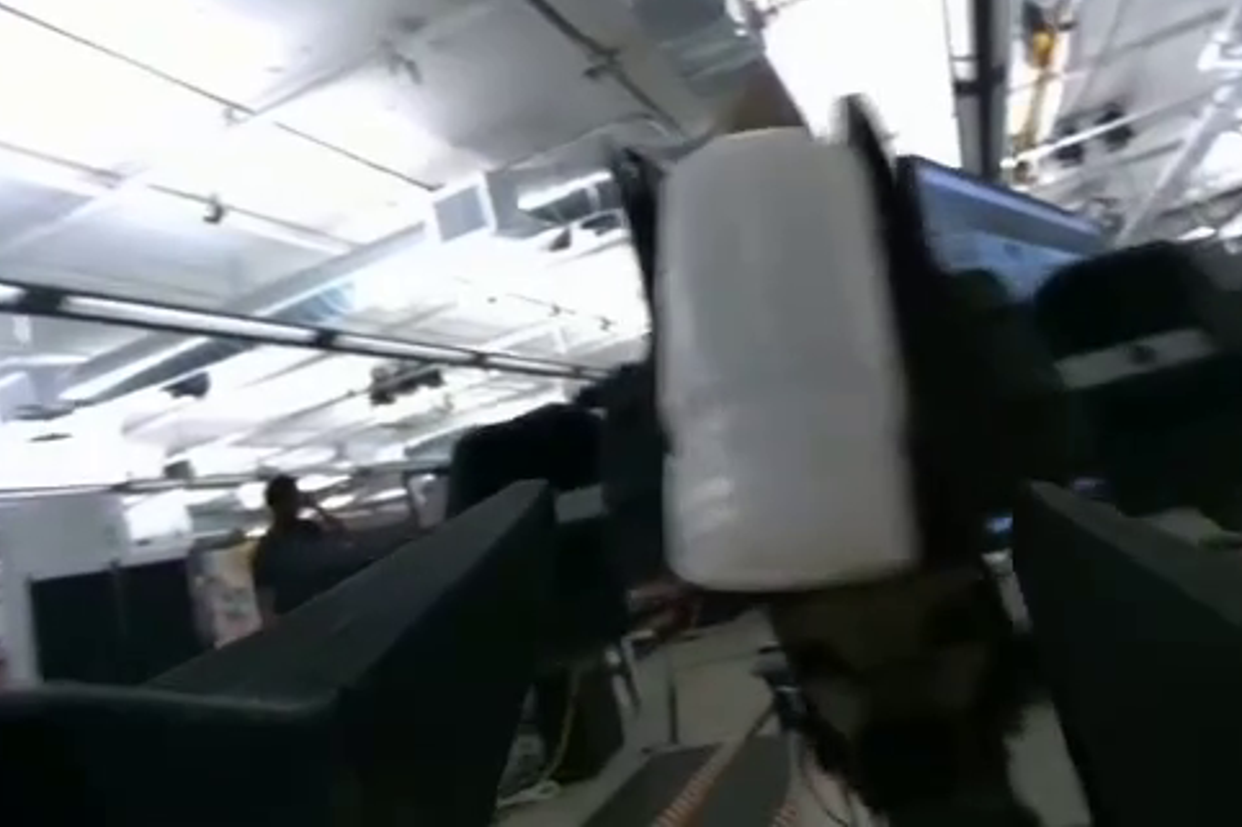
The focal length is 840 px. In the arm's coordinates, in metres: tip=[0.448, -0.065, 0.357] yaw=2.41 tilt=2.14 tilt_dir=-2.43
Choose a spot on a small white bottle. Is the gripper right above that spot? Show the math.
Small white bottle: pixel (782, 372)
Where the gripper would land: (788, 516)
Offset right in the picture: about 0.004 m
Offset up in the picture: about 0.006 m
Picture right, in the arm's axes = (cos(yaw), sin(yaw)) = (cos(2.41), sin(2.41)) = (-0.744, 0.668)
Picture up, in the arm's axes = (-sin(yaw), cos(yaw)) = (-0.668, -0.744)
Move = offset right * picture right + offset up * picture up = 0.004 * (-0.744, 0.668) + 0.006 * (-0.668, -0.744) = (-0.007, -0.002) m
New position = tip + move = (0.448, -0.065) + (-0.007, -0.002) = (0.441, -0.067) m
Distance to move = sqrt((-0.007)^2 + (-0.002)^2) = 0.007 m
Lined up (within 0.02 m)? 0.007 < 0.02, so yes
